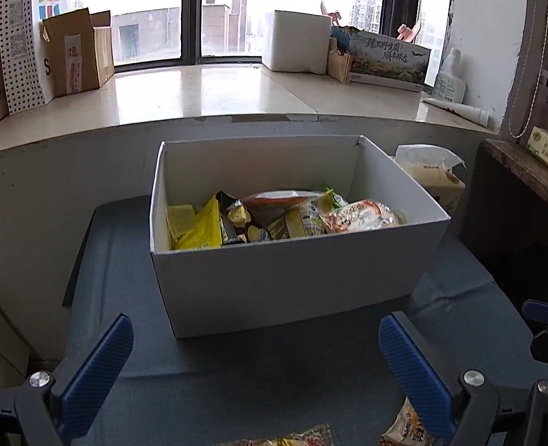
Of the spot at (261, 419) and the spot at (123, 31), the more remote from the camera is the spot at (123, 31).
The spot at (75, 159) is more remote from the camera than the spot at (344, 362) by 11.0 centimeters.
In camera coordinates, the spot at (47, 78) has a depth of 49.7 centimeters.
